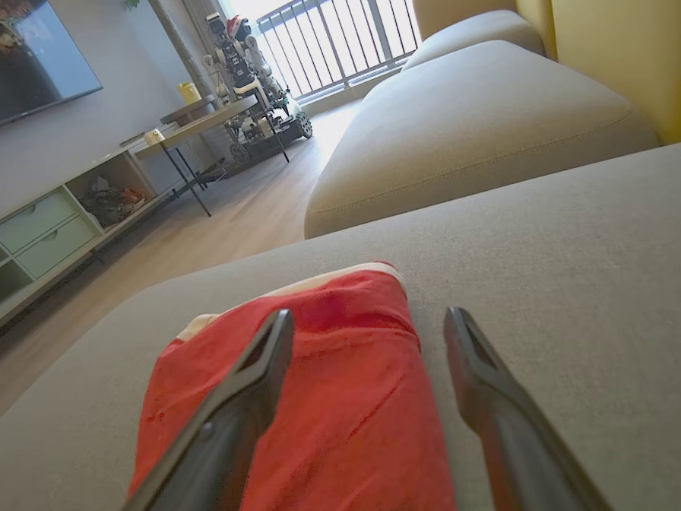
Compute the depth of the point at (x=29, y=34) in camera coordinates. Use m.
About 2.40 meters.
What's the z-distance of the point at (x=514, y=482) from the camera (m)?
It's roughly 0.06 meters from the lens.
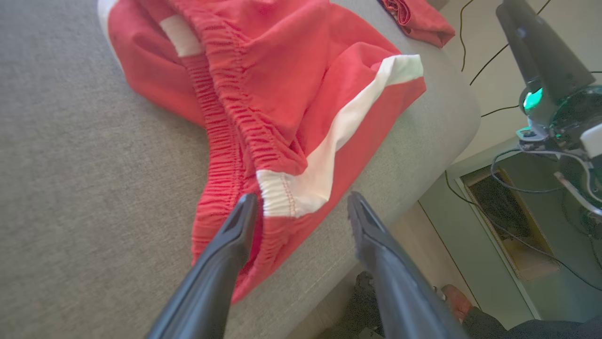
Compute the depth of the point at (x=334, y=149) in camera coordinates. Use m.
About 0.14 meters.
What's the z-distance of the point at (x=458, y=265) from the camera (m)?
It's roughly 0.82 meters from the lens.
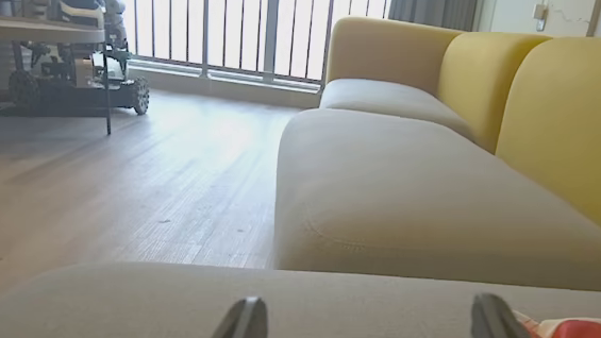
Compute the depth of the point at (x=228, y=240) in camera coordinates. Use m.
About 1.59 meters.
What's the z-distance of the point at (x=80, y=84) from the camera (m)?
It's roughly 2.97 meters from the lens.
